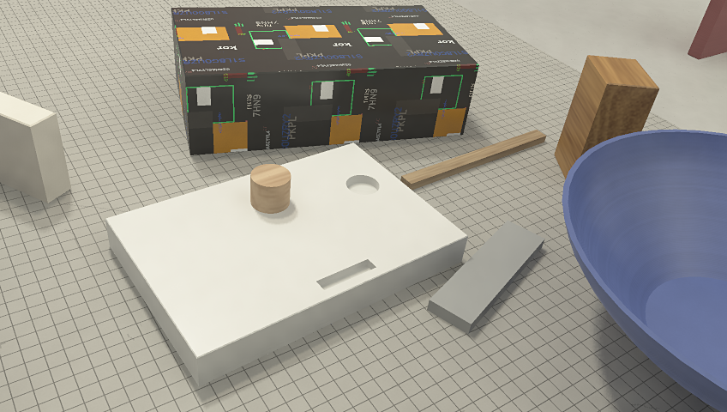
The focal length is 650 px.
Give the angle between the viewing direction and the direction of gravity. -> 53 degrees
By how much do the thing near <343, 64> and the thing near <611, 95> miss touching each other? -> 3 inches
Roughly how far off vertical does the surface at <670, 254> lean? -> 51 degrees
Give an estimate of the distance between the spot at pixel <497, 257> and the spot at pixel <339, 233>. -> 4 inches
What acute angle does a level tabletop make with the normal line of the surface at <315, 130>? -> 0 degrees
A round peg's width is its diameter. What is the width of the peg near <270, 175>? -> 1 inch
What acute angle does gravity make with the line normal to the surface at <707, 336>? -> 0 degrees
